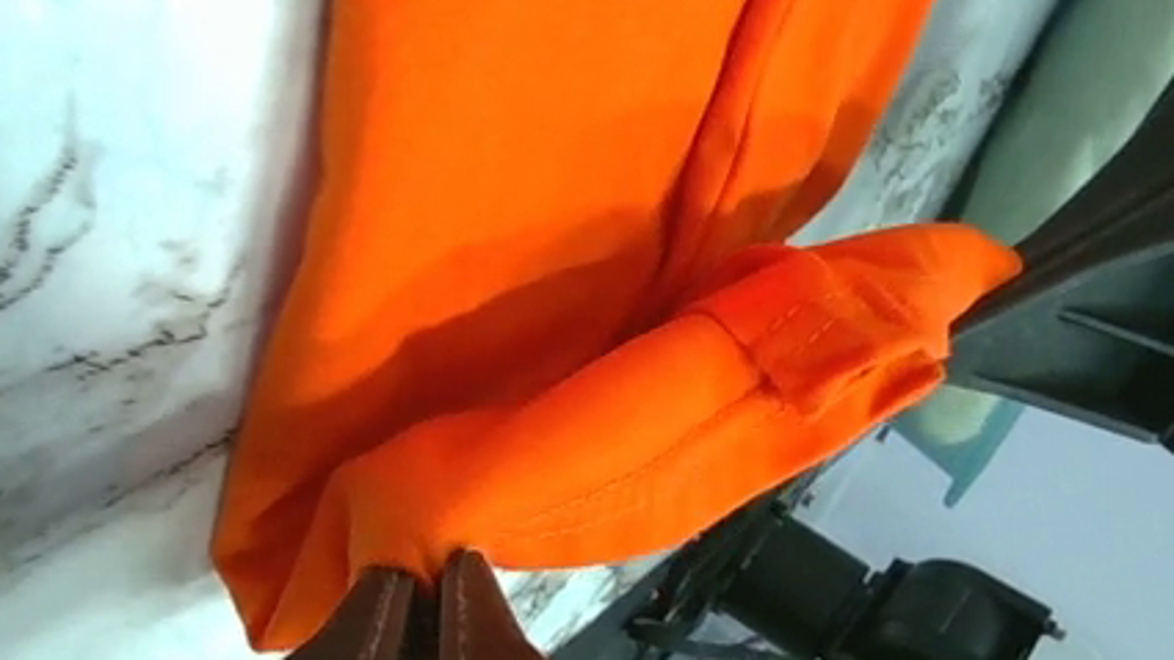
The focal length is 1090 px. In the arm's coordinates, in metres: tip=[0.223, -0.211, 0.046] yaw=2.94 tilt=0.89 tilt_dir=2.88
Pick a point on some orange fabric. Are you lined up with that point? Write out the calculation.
Orange fabric: pixel (628, 6)
Where the gripper would land if lowered vertically: (335, 501)
Gap right in the picture ≈ 0.078 m
Gap up in the picture ≈ 0.038 m
Picture right, in the arm's axes = (cos(yaw), sin(yaw)) = (cos(2.94), sin(2.94)) = (-0.980, 0.200)
Picture up, in the arm's axes = (-sin(yaw), cos(yaw)) = (-0.200, -0.980)
Move = gap right × picture right + gap up × picture up = 0.078 × (-0.980, 0.200) + 0.038 × (-0.200, -0.980) = (-0.084, -0.022) m
New position = tip + move = (0.223, -0.211) + (-0.084, -0.022) = (0.139, -0.233) m
Distance to move = √((-0.084)² + (-0.022)²) = 0.087 m
Lined up (within 0.02 m)? 0.087 ≥ 0.02, so no
